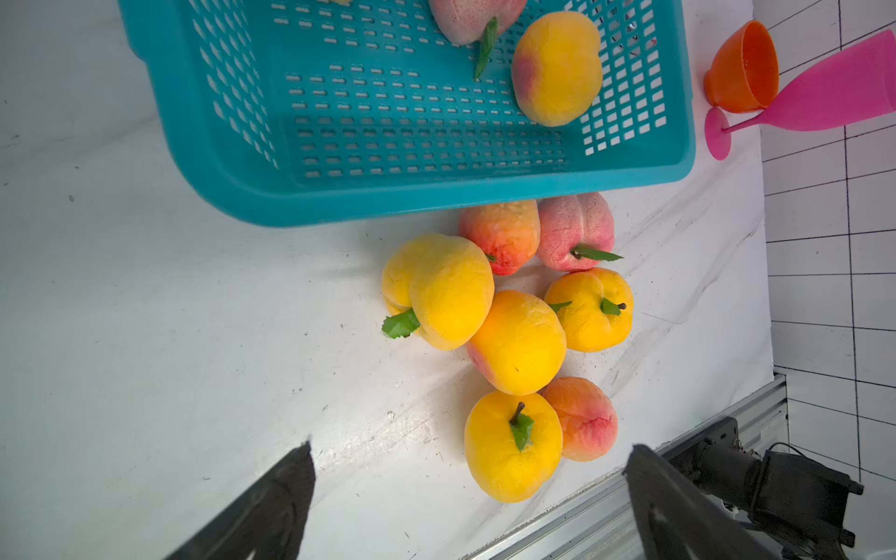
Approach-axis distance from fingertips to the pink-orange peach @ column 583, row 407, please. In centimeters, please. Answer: ~13.2 centimeters
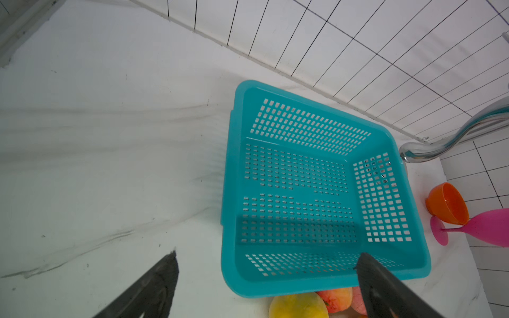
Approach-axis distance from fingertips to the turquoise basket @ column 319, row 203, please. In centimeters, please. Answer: ~22.7 centimeters
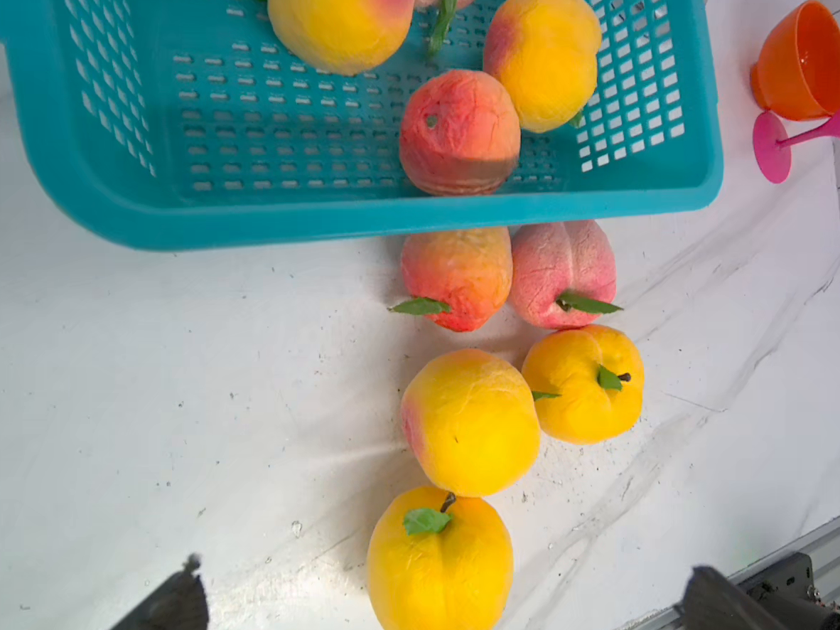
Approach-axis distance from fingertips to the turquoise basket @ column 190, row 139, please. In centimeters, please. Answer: ~20.0 centimeters
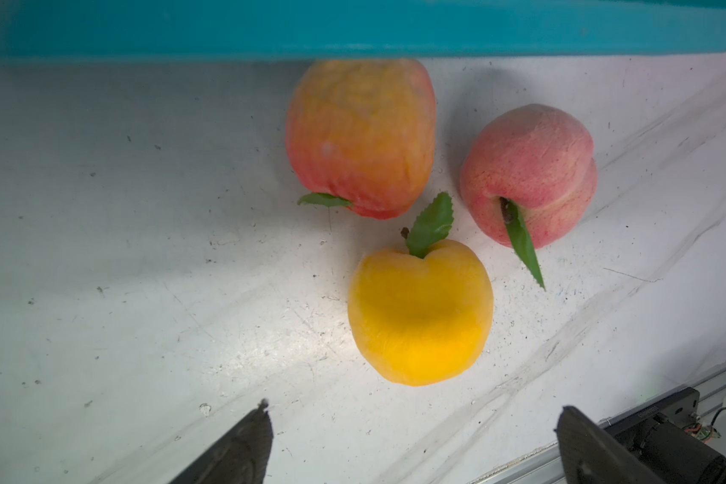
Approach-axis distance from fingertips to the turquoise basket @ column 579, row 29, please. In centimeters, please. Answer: ~3.5 centimeters
